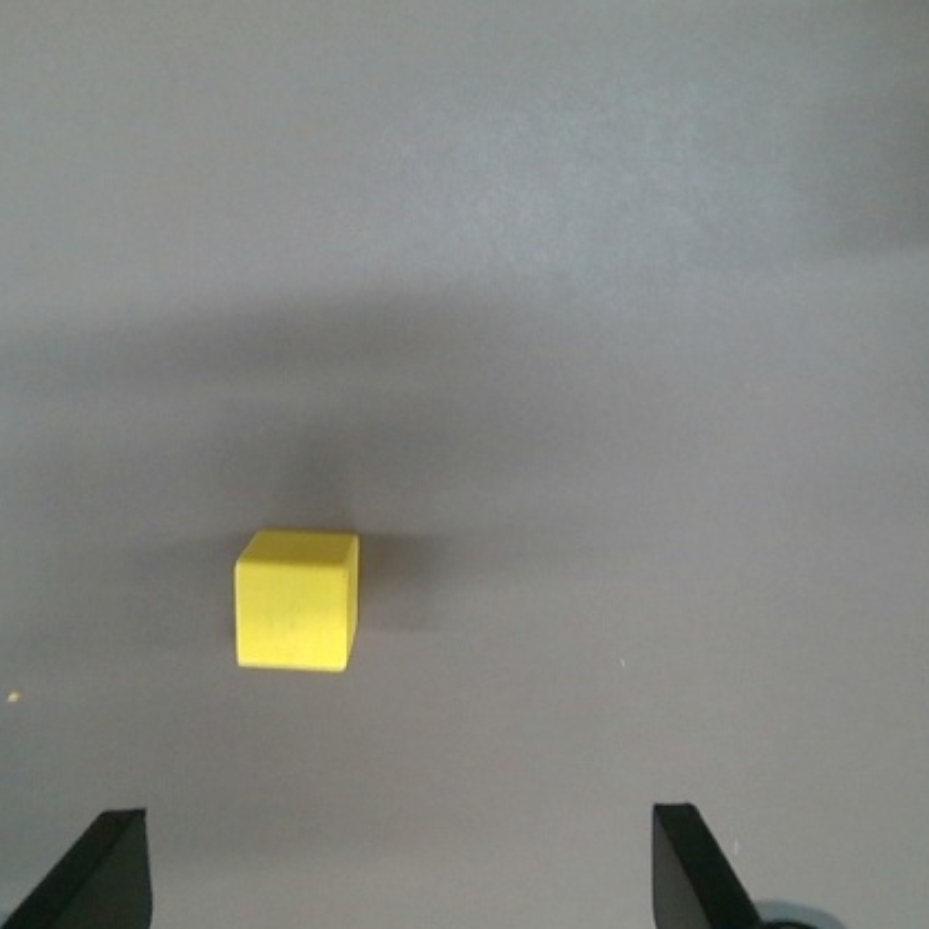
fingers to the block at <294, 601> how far 0.218 metres
